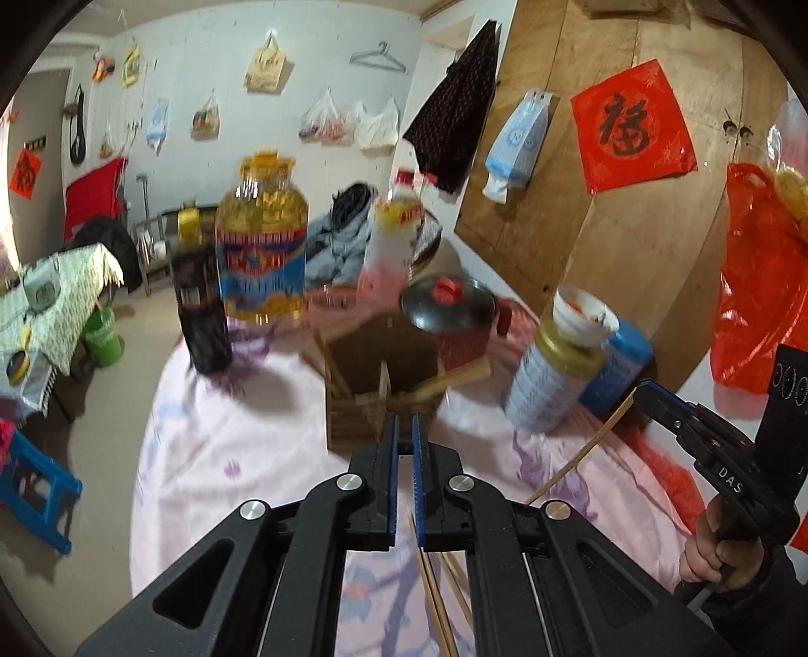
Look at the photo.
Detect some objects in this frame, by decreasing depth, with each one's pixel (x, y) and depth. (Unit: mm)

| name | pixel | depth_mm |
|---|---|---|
| pink white plastic bottle | [395, 220] | 502 |
| blue can | [628, 350] | 473 |
| metal can | [539, 395] | 466 |
| cooking oil bottle | [261, 223] | 417 |
| wooden utensil box | [410, 354] | 393 |
| white bowl | [581, 318] | 385 |

